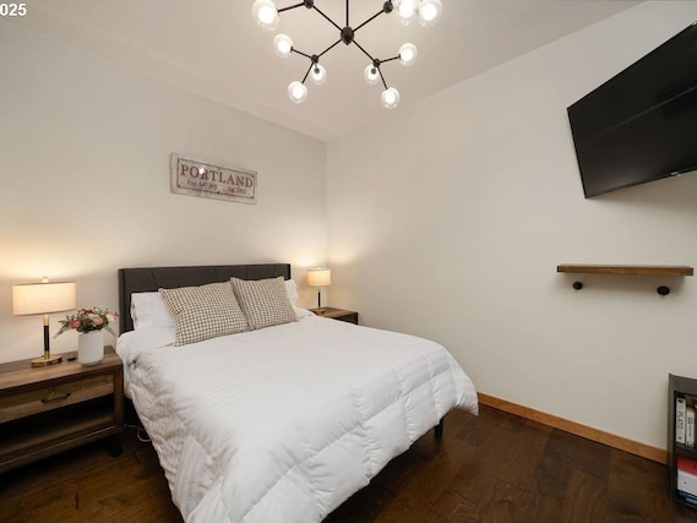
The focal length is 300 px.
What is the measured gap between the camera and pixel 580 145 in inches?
73.9

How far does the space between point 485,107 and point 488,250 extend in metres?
1.18

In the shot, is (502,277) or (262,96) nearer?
(502,277)

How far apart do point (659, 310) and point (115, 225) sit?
3.75 meters

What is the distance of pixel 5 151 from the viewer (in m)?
1.99

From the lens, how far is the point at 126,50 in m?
2.22

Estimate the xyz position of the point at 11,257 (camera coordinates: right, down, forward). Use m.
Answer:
(-2.14, -0.02, 2.01)

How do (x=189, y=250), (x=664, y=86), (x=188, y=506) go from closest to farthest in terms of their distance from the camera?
(x=188, y=506), (x=664, y=86), (x=189, y=250)

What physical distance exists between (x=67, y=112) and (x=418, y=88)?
268 centimetres

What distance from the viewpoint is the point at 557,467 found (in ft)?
5.57

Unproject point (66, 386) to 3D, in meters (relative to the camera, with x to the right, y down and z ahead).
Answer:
(-1.58, 0.70, 1.76)

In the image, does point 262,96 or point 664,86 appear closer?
point 664,86

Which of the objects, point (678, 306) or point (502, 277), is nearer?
point (678, 306)

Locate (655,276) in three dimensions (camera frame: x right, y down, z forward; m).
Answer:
(1.86, 0.09, 1.72)

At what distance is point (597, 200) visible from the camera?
75.2 inches

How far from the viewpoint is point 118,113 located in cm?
238

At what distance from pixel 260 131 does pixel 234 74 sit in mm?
759

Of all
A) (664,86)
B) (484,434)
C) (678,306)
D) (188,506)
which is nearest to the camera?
(188,506)

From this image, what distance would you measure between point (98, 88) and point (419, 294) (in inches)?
121

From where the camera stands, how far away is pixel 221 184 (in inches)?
115

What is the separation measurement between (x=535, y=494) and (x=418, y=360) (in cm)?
87

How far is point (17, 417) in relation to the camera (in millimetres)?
1627

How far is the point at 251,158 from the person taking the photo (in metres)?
3.16
